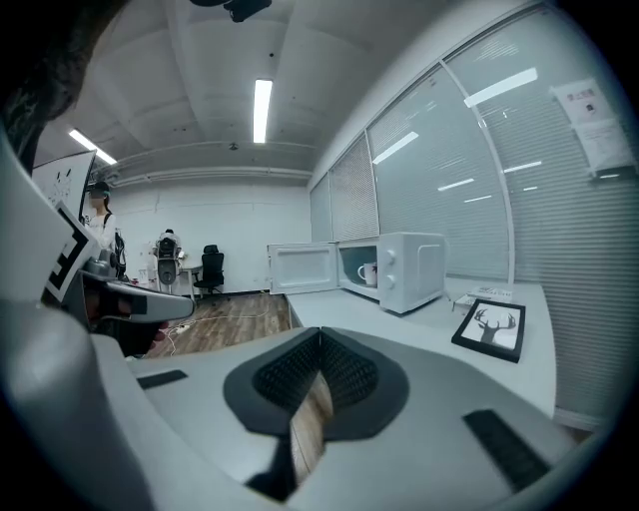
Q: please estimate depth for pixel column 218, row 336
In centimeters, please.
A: 143.2 centimeters
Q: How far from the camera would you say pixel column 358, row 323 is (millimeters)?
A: 396 millimeters
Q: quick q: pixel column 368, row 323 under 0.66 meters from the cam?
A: yes
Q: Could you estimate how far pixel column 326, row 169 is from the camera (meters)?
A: 2.433 meters
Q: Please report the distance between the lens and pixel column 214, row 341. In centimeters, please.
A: 132.8 centimeters
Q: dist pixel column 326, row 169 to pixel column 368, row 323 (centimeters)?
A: 264.0 centimeters
